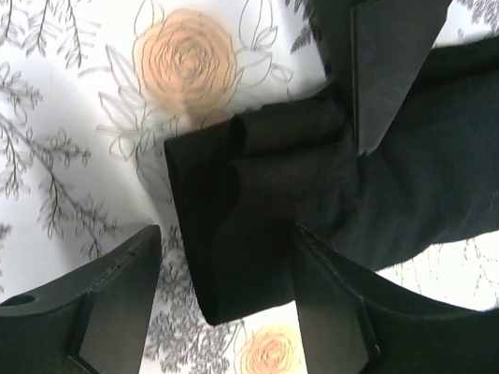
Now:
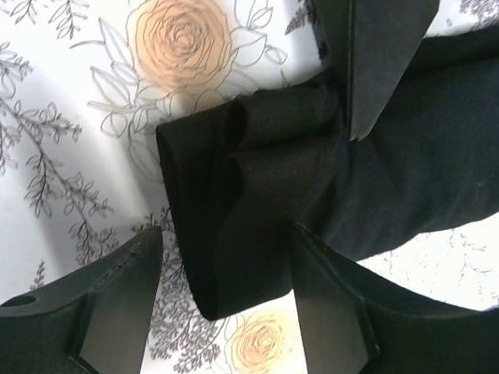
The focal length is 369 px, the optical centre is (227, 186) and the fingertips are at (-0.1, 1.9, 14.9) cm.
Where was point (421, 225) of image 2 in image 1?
[433, 237]
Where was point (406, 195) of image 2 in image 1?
[417, 207]
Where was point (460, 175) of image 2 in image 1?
[473, 186]
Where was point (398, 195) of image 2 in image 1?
[409, 207]
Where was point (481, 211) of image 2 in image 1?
[496, 222]
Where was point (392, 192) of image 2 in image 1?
[403, 204]
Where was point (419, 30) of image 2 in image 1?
[426, 45]
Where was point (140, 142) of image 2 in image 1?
[149, 164]
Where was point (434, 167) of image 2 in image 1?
[445, 179]
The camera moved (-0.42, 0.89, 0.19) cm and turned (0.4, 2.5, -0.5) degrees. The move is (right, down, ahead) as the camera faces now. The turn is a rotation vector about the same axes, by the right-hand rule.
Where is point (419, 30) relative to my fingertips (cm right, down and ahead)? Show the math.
Match in image 1: (426, 45)
Lens distortion: small
With the camera's turn undone = (426, 45) rotated by (-0.4, -2.5, 0.5) degrees = (406, 53)
Shift in y = 53 - 30 = 23 px
Pixels from centre = 53 - 186 = -133 px
Depth = (focal length * move down - pixels from centre * move ahead) / shift = (369 * 0.89 - (-133) * 0.19) / 23 = (328.41 - (-25.27)) / 23 = 353.68 / 23 = 15.4 cm
Right of the camera ≈ 8.2 cm
Down from the camera ≈ -6.6 cm
Offset = (right, down, depth) - fingertips = (8.2, -6.6, 15.4) - (-0.1, 1.9, 14.9) = (8.3, -8.5, 0.5) cm
Would the fingertips close on that exact spot? no
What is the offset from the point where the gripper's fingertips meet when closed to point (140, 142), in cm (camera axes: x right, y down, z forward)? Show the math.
Match in image 1: (149, 164)
Lens distortion: small
With the camera's turn undone = (149, 164) rotated by (-0.4, -2.5, 0.5) degrees = (132, 166)
Shift in y = 166 - 142 = 24 px
Pixels from centre = 166 - 186 = -20 px
Depth = (focal length * move down - pixels from centre * move ahead) / shift = (369 * 0.89 - (-20) * 0.19) / 24 = (328.41 - (-3.8)) / 24 = 332.21 / 24 = 13.8 cm
Right of the camera = (x - centre x) * depth / focal length = (140 - 227) * 13.8 / 369 = -3.3 cm
Down from the camera = (y - centre y) * depth / focal length = (142 - 186) * 13.8 / 369 = -1.6 cm
Offset = (right, down, depth) - fingertips = (-3.3, -1.6, 13.8) - (-0.1, 1.9, 14.9) = (-3.2, -3.5, -1.1) cm
Would the fingertips close on that exact spot? no
